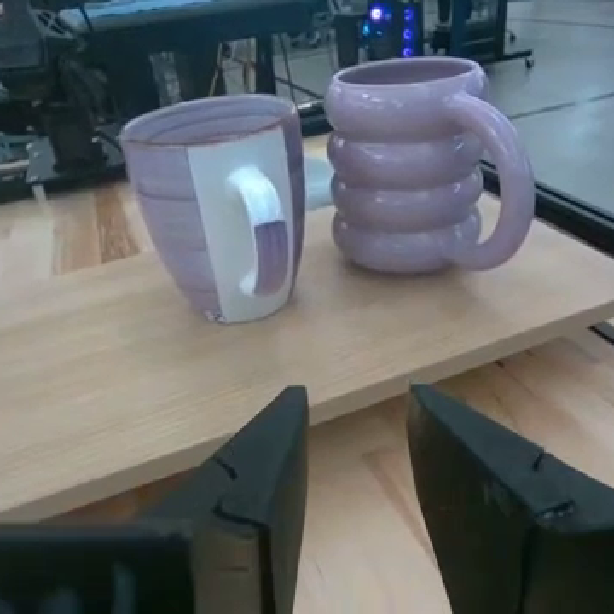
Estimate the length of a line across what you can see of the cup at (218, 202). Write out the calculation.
True span ~ 12.0 cm
Edge pixels: (207, 100), (231, 322)
Span in the image = sqrt((231 - 207)**2 + (322 - 100)**2) = 223 px
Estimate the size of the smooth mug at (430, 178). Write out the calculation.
True span ~ 12.0 cm
Edge pixels: (423, 59), (437, 268)
Span in the image = sqrt((437 - 423)**2 + (268 - 59)**2) = 209 px
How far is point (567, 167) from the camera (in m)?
2.634
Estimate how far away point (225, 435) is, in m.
0.232
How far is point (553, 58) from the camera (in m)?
4.426
